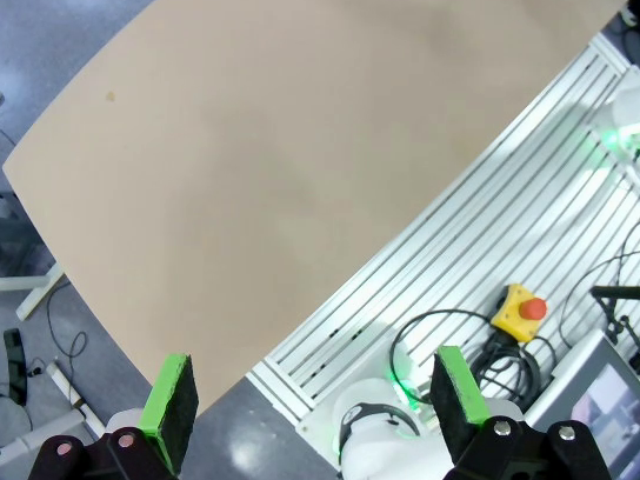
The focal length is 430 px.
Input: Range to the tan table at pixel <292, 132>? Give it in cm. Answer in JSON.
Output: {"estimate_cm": 62.5}
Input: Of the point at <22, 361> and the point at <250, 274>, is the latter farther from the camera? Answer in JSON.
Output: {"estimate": false}
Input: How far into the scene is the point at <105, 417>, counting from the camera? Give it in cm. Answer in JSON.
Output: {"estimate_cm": 150.4}
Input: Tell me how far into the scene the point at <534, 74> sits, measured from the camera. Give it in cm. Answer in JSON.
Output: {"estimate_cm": 61.0}
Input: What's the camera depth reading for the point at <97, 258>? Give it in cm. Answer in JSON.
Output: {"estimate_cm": 63.1}
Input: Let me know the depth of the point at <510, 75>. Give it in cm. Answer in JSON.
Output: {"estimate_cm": 61.2}
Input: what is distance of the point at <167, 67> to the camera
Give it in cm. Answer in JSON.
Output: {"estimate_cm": 64.3}
